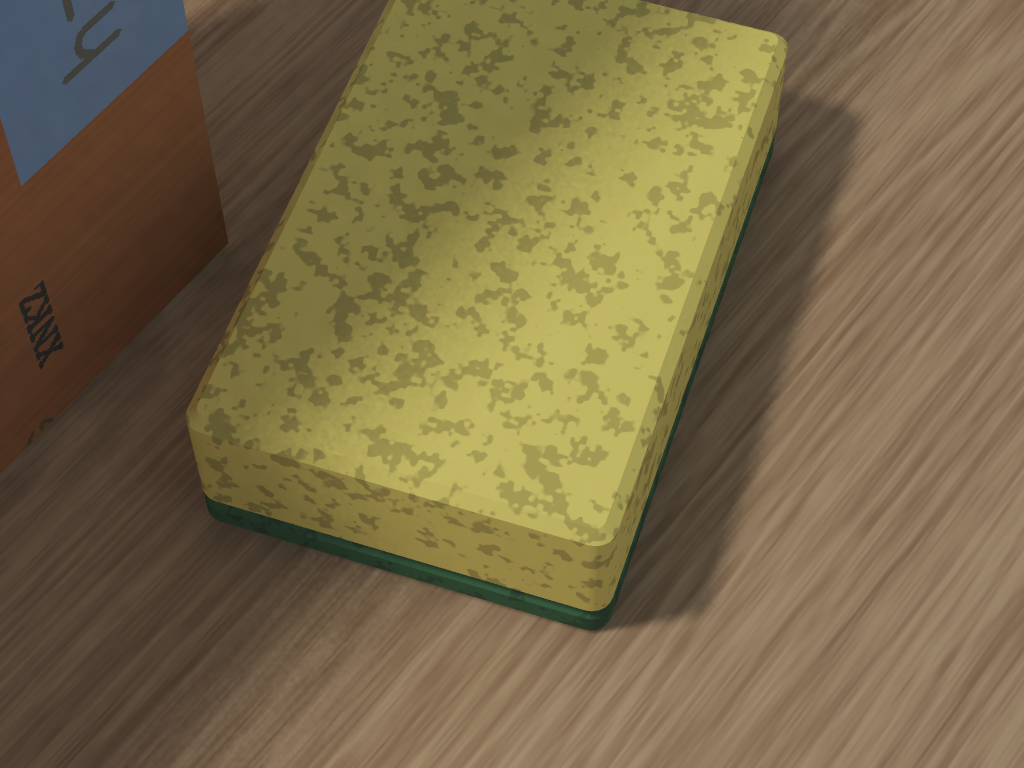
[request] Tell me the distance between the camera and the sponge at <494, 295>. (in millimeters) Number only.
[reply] 370
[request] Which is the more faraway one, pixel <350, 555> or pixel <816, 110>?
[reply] pixel <816, 110>
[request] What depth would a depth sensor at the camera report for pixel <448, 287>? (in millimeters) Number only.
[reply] 371
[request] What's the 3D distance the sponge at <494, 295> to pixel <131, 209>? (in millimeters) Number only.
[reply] 65
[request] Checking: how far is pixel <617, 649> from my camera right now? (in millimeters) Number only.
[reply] 370
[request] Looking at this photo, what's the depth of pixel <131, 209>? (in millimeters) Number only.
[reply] 380
